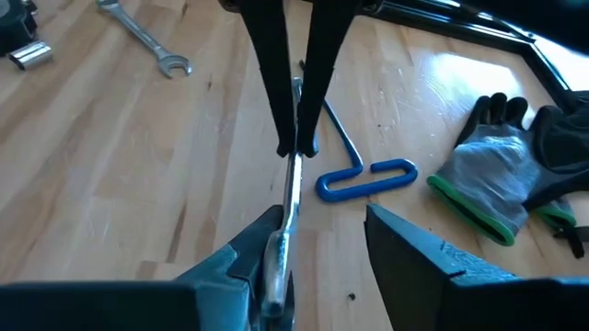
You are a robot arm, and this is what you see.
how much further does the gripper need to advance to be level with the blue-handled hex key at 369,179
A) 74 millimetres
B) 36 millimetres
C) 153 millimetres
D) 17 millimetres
C)

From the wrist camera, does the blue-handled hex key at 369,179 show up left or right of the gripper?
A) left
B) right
B)

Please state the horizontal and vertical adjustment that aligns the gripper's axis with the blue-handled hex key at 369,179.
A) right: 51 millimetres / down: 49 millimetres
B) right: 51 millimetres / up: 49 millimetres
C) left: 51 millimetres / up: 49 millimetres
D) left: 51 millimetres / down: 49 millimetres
A)

